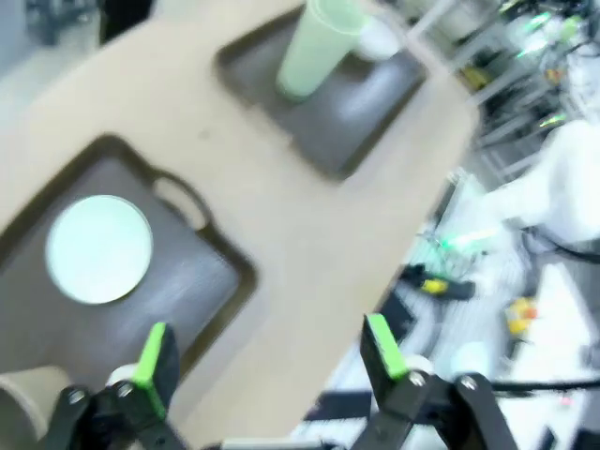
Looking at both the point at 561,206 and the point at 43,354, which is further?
the point at 561,206

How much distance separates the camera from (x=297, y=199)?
1.604 ft

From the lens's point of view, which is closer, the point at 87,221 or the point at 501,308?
the point at 87,221

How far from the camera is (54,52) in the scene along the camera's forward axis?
1193 millimetres

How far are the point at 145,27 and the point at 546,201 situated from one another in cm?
84.0

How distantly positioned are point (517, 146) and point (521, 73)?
1.060 meters

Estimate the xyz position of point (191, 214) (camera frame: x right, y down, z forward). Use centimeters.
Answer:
(-13.0, -2.3, 42.3)

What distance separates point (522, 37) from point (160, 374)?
2.432 meters

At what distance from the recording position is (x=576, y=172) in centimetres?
47.5

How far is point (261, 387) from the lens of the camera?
403 millimetres

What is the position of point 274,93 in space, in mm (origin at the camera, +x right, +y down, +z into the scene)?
(-31, -223, 516)

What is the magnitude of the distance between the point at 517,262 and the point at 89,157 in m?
1.089

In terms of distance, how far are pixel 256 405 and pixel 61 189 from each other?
371 mm

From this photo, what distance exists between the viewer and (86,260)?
31.9 cm

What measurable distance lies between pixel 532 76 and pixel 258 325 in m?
2.068

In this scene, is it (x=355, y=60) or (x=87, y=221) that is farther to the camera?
(x=355, y=60)

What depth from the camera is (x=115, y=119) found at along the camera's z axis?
1.370ft

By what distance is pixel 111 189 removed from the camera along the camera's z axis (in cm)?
39.1

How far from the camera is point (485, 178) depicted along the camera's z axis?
2.093 m

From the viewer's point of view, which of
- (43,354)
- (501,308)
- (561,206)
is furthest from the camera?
(501,308)

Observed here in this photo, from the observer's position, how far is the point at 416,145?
0.611 meters

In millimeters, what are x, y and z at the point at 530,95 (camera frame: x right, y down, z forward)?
(1482, -856, 1640)

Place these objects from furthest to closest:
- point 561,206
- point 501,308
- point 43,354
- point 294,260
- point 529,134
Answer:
point 529,134 > point 501,308 > point 561,206 > point 294,260 > point 43,354
